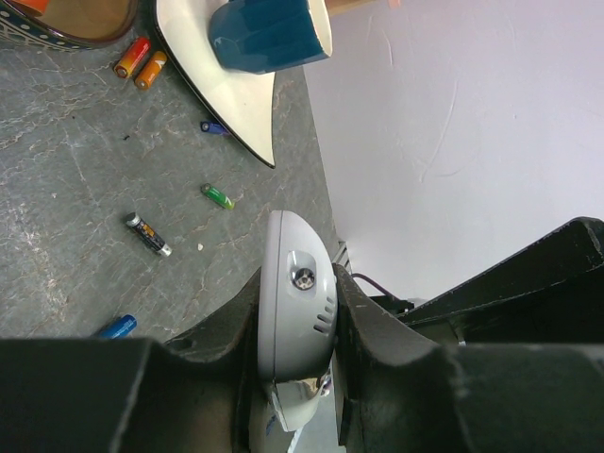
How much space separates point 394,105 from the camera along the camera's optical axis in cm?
72.1

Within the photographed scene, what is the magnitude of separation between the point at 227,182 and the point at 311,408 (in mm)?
309

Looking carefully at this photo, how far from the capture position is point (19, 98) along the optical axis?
196 mm

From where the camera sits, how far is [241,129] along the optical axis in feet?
1.322

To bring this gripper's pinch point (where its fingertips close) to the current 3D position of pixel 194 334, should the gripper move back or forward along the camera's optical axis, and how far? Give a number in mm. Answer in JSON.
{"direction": "back", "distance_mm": 66}

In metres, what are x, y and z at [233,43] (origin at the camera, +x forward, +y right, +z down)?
(0.366, -0.074, -0.183)

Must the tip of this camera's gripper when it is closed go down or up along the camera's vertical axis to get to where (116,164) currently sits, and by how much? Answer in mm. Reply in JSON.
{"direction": "up", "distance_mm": 63}

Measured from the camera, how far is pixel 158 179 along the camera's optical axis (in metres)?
0.290

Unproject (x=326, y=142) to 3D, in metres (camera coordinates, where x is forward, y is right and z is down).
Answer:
(0.770, 0.038, -0.175)

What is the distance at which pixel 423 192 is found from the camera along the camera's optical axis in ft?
2.467

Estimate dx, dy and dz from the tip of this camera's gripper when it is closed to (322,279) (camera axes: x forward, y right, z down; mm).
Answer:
(-51, 6, -5)

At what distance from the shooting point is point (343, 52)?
2.354 feet

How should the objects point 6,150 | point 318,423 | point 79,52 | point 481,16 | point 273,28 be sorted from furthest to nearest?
point 481,16 → point 318,423 → point 273,28 → point 79,52 → point 6,150

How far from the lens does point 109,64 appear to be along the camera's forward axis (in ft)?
0.844

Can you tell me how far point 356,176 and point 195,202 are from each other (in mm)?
495

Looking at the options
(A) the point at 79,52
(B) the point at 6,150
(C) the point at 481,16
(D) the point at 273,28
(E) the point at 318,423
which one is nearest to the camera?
(B) the point at 6,150

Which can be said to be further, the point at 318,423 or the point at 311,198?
the point at 311,198

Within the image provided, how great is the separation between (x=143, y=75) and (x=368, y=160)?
54.4 centimetres

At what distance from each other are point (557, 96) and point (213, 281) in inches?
26.42

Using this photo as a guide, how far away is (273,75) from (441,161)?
1.277 ft

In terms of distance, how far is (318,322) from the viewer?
3.67 inches

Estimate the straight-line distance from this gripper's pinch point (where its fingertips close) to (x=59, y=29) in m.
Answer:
0.151

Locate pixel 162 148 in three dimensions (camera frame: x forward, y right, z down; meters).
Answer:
(0.300, -0.118, -0.064)

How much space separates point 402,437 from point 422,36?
759 millimetres

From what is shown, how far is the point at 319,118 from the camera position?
0.759 metres

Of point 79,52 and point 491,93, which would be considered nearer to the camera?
point 79,52

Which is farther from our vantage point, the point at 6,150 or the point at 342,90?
the point at 342,90
